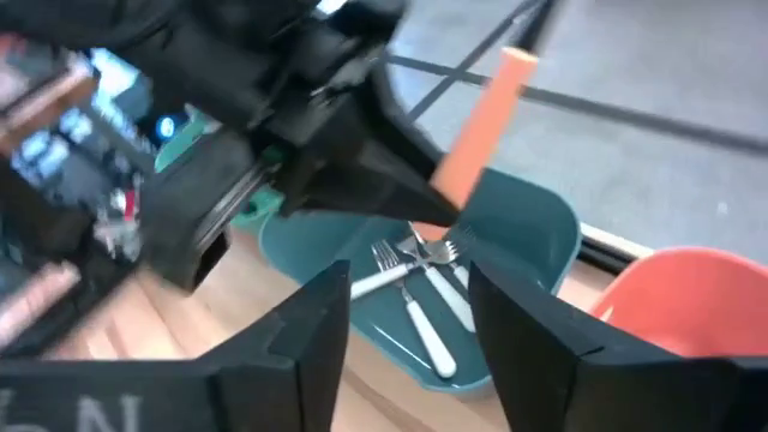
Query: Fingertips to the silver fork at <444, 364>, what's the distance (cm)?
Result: 29.5 cm
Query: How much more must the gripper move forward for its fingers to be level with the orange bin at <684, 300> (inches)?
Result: 6.0 in
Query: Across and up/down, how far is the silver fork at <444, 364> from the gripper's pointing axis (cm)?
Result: right 4.8 cm / down 20.8 cm
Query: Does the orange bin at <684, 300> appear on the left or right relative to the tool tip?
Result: right
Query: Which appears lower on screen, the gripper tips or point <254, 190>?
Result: the gripper tips
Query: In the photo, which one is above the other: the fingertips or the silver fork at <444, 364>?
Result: the fingertips
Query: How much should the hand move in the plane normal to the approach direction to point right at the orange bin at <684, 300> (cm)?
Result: right 21.3 cm / down 10.5 cm
